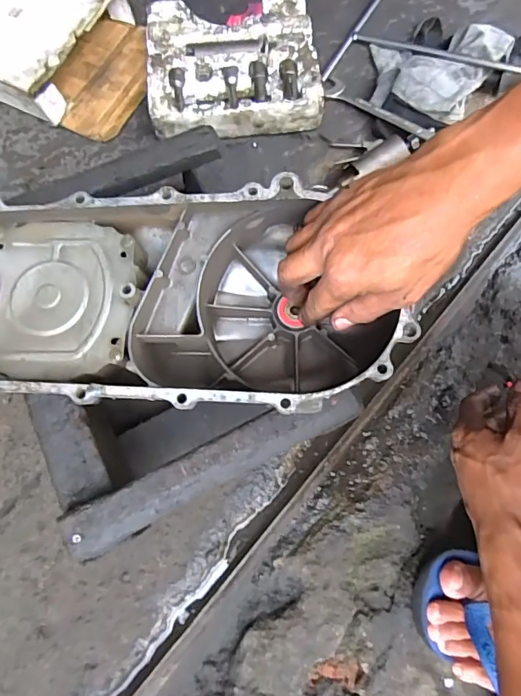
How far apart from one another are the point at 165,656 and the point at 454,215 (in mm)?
474

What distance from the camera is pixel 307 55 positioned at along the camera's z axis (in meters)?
0.55

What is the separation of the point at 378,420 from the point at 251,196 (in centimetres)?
30.2

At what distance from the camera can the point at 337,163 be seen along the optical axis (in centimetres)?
58.2

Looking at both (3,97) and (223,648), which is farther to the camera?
(3,97)

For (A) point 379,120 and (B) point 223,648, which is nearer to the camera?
(B) point 223,648

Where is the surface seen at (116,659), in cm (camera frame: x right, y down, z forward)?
(-13.3, 28.5, 47.4)

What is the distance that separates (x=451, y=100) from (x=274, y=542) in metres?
0.56

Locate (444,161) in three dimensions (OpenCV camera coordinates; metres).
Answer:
(0.108, -0.110, 0.258)

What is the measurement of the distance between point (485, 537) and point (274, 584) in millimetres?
232

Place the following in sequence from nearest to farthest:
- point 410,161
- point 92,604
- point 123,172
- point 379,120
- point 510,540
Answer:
1. point 410,161
2. point 510,540
3. point 123,172
4. point 92,604
5. point 379,120

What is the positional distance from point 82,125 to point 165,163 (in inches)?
10.03

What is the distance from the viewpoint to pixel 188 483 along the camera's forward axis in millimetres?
363

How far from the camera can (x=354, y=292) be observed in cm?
30.0

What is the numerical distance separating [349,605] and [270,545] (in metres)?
0.10

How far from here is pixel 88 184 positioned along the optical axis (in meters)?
0.42

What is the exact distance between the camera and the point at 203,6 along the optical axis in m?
0.64

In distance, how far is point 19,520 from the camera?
49.9 cm

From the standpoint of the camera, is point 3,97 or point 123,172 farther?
point 3,97

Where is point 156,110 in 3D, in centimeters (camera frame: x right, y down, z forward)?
(-12.6, -28.8, 53.2)

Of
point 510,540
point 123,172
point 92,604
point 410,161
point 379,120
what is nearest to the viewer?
point 410,161

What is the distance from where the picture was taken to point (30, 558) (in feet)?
1.62

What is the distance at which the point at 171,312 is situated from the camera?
1.190ft
